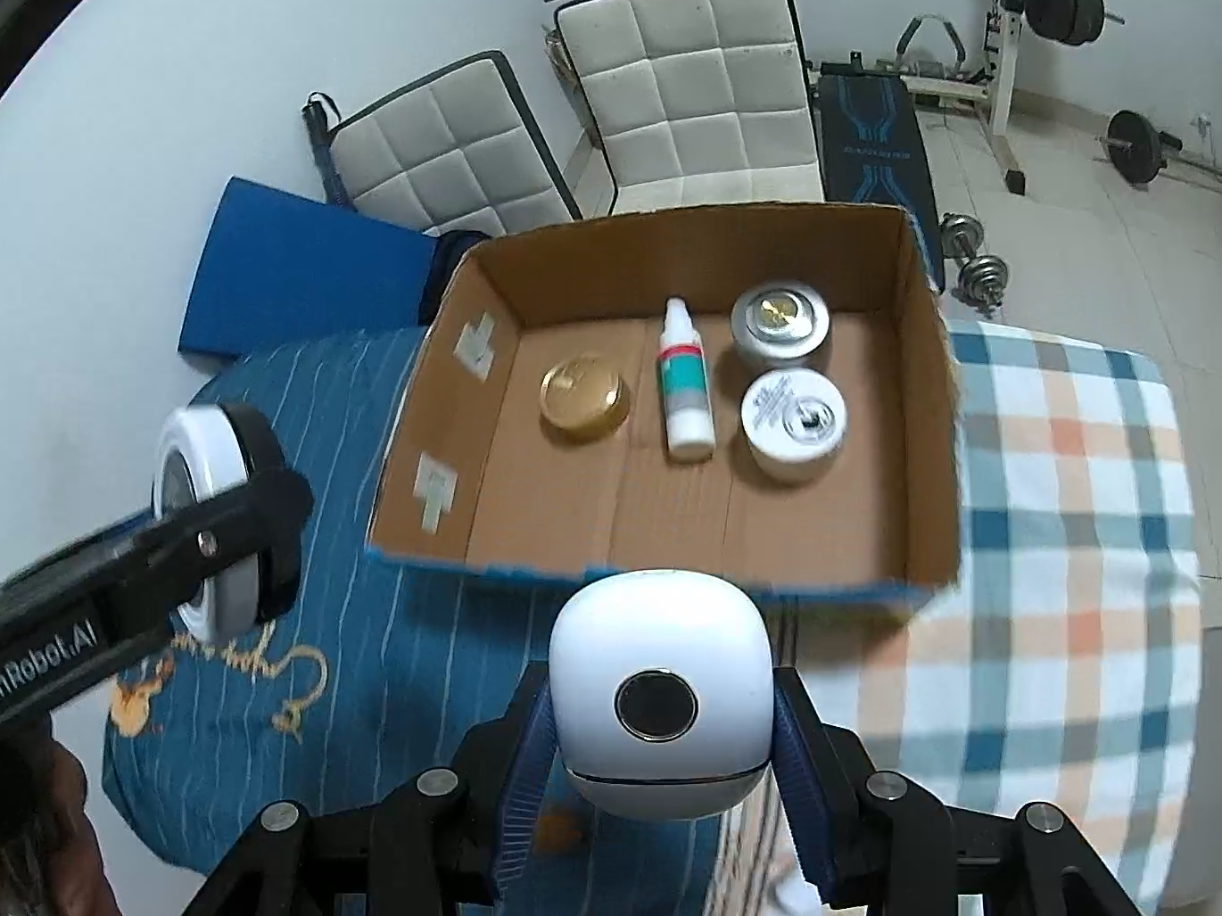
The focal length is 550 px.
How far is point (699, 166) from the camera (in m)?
0.886
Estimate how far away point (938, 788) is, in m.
0.291
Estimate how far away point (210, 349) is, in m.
0.575
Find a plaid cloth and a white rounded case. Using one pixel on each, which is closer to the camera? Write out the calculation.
Plaid cloth: at (1075, 485), depth ~ 31.4 cm
White rounded case: at (659, 697), depth ~ 10.3 cm
Comparison: 10.3 < 31.4
Answer: white rounded case
